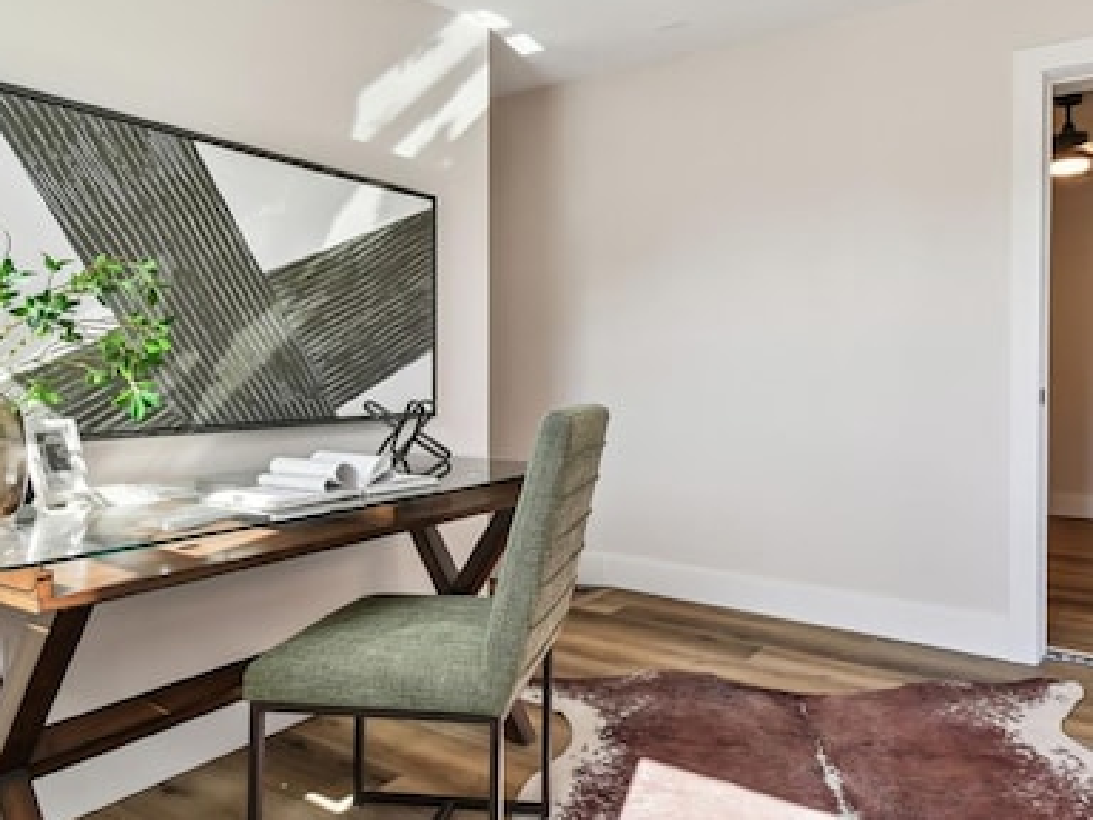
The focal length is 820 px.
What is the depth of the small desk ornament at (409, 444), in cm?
242.5
